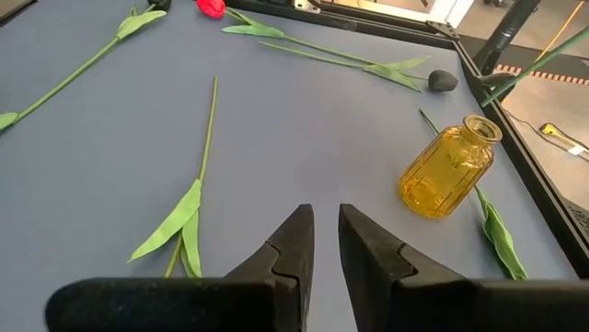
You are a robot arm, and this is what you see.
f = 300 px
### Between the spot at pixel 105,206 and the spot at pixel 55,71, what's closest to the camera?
The spot at pixel 105,206.

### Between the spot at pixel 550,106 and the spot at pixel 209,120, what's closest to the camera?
The spot at pixel 209,120.

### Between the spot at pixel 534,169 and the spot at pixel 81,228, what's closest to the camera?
The spot at pixel 81,228.

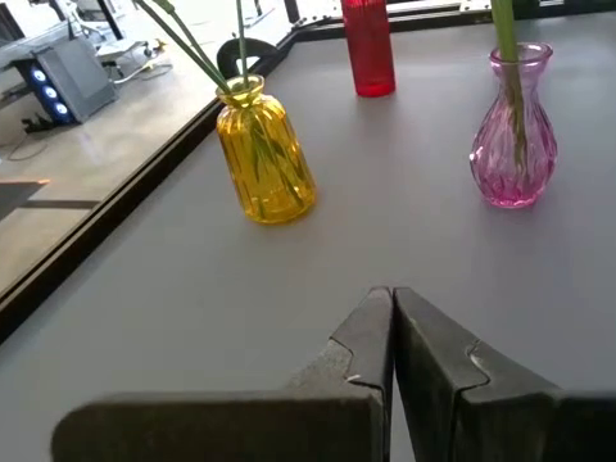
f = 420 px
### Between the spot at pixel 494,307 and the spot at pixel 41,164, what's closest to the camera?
The spot at pixel 494,307.

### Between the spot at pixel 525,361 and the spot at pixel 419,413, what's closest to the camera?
The spot at pixel 419,413.

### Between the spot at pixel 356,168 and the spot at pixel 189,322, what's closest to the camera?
The spot at pixel 189,322.

